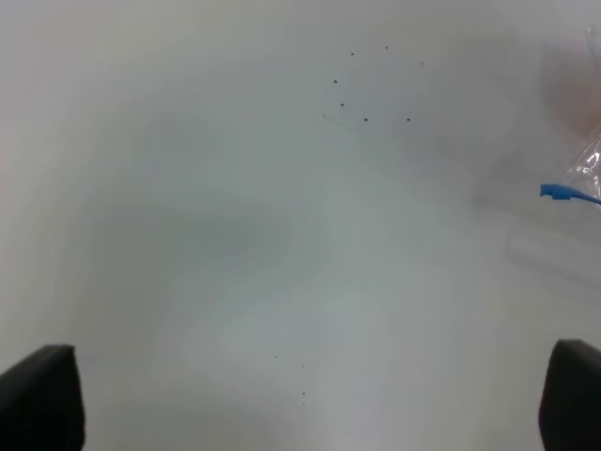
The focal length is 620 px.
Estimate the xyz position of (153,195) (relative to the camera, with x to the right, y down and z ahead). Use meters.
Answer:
(-0.102, -0.021, 0.430)

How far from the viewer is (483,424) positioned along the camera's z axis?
1.114 ft

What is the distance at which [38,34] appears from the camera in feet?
1.707

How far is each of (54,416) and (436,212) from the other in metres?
0.361

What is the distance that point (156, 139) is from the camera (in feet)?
1.504

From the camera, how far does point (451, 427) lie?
0.338 metres

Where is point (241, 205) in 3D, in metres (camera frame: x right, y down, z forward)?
(-0.041, -0.014, 0.428)

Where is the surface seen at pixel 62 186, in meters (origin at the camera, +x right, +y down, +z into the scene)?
(-0.165, -0.027, 0.432)

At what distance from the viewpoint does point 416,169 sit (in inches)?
17.66

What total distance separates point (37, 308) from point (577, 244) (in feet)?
1.141

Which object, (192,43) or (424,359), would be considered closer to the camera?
(424,359)

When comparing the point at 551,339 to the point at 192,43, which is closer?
the point at 551,339

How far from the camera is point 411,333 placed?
373 millimetres

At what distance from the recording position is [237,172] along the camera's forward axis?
0.444m

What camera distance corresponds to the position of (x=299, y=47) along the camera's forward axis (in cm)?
52.3

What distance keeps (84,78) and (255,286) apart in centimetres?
23.4

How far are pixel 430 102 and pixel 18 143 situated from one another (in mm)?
310

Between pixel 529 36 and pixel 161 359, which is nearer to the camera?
pixel 161 359

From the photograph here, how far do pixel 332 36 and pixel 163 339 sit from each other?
30.4cm

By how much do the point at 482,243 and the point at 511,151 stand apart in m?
0.089

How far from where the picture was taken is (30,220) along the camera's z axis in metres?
0.416
